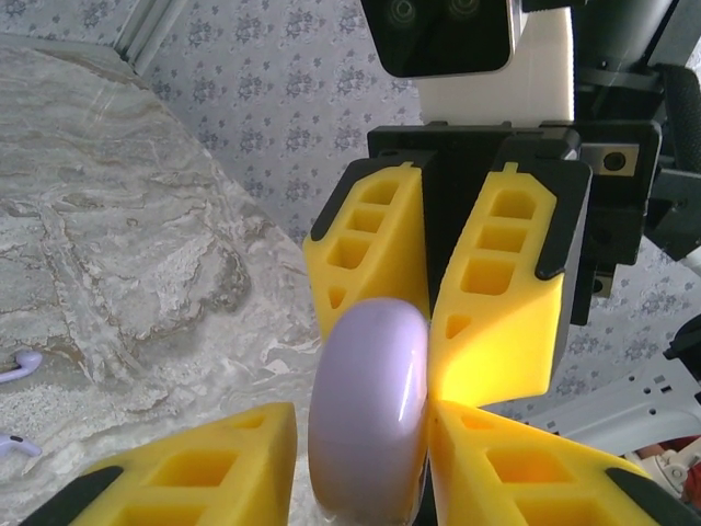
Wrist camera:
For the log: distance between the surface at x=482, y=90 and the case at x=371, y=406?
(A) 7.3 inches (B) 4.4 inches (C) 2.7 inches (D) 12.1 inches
(B) 4.4 inches
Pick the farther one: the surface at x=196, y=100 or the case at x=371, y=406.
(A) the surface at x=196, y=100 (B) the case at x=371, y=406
(A) the surface at x=196, y=100
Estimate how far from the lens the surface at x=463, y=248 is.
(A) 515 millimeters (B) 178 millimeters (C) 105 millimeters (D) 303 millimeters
(C) 105 millimeters
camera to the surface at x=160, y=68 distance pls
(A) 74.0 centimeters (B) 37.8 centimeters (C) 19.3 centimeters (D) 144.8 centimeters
(A) 74.0 centimeters
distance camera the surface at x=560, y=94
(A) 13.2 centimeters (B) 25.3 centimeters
(A) 13.2 centimeters
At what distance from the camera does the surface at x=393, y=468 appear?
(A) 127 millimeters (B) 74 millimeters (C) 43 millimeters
(B) 74 millimeters
